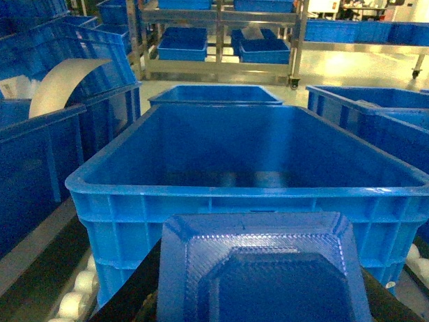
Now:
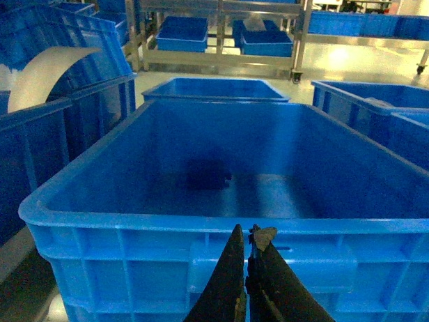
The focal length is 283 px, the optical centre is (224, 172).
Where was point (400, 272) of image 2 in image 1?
[365, 231]
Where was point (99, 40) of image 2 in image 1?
[108, 52]
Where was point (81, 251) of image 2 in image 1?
[113, 215]
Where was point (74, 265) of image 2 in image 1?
[106, 228]
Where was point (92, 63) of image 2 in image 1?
[103, 73]
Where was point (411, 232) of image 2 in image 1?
[369, 196]
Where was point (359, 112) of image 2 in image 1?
[349, 113]
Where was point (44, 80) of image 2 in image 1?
[62, 88]
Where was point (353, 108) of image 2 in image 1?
[343, 109]
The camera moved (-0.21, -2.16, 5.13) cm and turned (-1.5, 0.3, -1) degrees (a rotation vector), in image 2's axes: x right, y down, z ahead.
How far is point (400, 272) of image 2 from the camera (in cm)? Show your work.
In image 1: (365, 231)
Lens distortion: small
Corrected for the turn = (365, 231) rotated by (1.5, -0.3, 1) degrees = (361, 226)
Parallax in y = 226 - 272 = -46 px
Pixels from centre = 226 - 172 = 54 px
Depth = (focal length * move down - pixels from centre * move ahead) / parallax = (283 * (-2.16) - 54 * 5.13) / (-46) = (-611.28 - 277.02) / (-46) = -888.3 / (-46) = 19.3 cm
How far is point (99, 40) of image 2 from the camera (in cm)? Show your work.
In image 1: (108, 52)
Lens distortion: small
Corrected for the turn = (108, 52) rotated by (1.5, -0.3, 1) degrees = (107, 41)
Parallax in x = 107 - 99 = 8 px, too small to triangulate
Estimated depth ≈ 76.1 cm
